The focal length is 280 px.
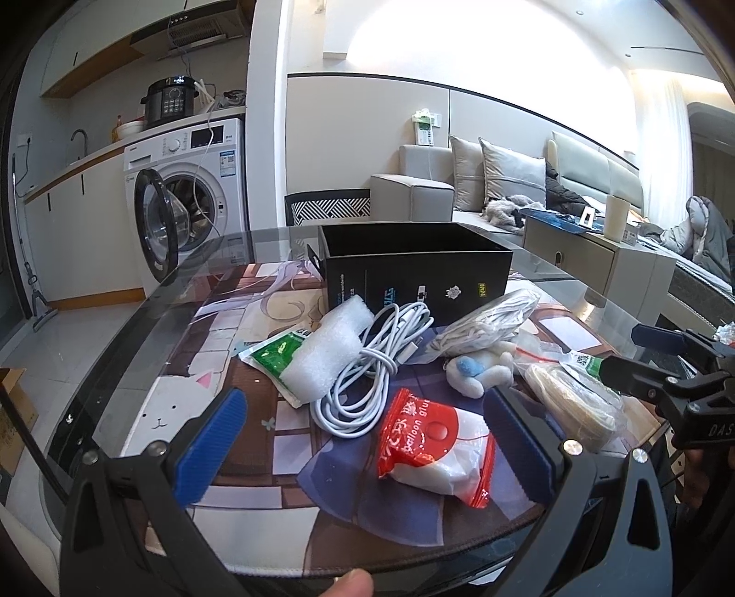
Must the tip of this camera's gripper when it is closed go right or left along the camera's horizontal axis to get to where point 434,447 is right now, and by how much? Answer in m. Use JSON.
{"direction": "right", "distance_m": 0.034}

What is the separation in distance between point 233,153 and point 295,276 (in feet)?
3.06

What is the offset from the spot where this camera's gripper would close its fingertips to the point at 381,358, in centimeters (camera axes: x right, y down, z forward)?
(1.0, -0.1, 4.9)

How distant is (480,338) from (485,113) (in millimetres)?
2038

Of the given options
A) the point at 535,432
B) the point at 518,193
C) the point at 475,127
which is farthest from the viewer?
the point at 475,127

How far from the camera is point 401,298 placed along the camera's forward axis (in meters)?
0.24

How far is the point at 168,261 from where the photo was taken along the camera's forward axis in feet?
2.71

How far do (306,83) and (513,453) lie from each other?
186.9cm

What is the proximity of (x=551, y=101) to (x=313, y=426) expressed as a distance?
2.67 m

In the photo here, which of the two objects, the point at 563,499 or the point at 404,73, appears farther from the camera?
the point at 404,73

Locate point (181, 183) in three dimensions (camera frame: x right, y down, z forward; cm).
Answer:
(-79.6, -52.5, 94.8)

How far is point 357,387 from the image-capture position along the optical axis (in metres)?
0.19

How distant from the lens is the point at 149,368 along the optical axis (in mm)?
192

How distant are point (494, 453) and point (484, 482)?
0.02 meters

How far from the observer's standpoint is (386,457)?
12.2 centimetres

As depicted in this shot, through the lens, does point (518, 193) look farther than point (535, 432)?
Yes

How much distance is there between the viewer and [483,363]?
175mm

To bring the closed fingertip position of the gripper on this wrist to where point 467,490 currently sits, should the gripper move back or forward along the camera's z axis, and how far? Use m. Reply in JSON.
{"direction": "back", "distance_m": 0.024}

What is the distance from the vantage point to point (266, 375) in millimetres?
199

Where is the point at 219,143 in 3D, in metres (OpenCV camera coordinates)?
(-0.597, -0.662, 0.903)

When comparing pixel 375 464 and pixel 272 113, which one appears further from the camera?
pixel 272 113

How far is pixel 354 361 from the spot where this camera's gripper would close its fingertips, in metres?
0.05

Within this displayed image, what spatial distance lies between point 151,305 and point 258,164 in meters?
0.95

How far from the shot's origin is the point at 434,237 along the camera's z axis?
13.39 inches

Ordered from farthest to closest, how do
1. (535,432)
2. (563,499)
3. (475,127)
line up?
1. (475,127)
2. (535,432)
3. (563,499)

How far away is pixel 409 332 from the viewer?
202 millimetres

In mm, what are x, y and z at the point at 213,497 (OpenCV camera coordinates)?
(-81, 102, 108)
